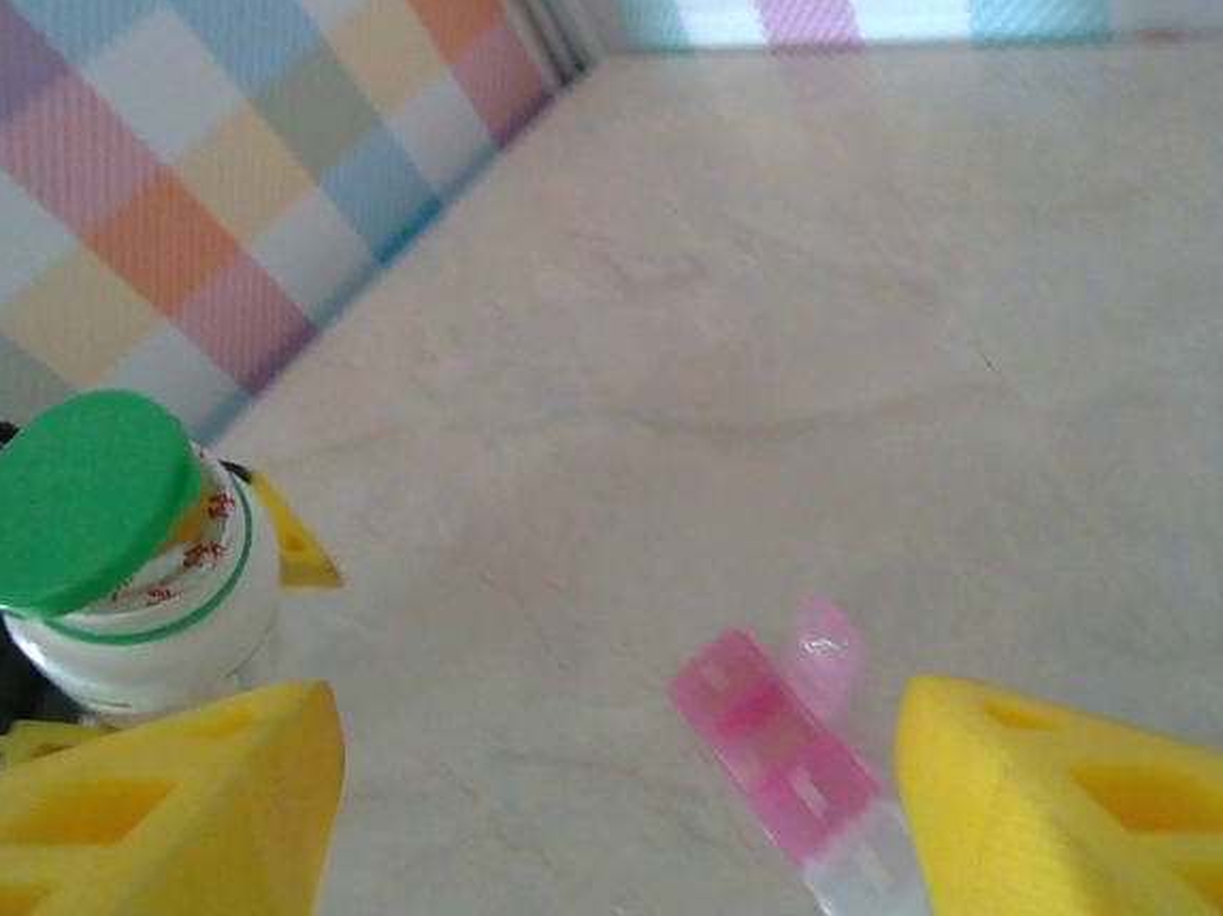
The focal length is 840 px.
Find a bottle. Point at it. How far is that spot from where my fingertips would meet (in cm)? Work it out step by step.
Where the fingertips would meet: pixel (612, 723), depth ≈ 9.3 cm
Bottle: pixel (124, 554), depth ≈ 12.9 cm
Ahead = object depth - fingertip depth = 12.9 - 9.3 = 3.6 cm
Right of the fingertips ≈ -7.5 cm
Down from the fingertips ≈ -1.2 cm
Total distance = √(ahead² + right² + down²) = √(3.6² + (-7.5)² + (-1.2)²) = 8.4 cm
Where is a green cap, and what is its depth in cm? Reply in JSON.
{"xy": [86, 491], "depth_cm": 13.6}
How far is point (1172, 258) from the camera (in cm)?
38.5
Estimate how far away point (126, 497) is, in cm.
13.3
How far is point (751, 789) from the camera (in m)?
0.298
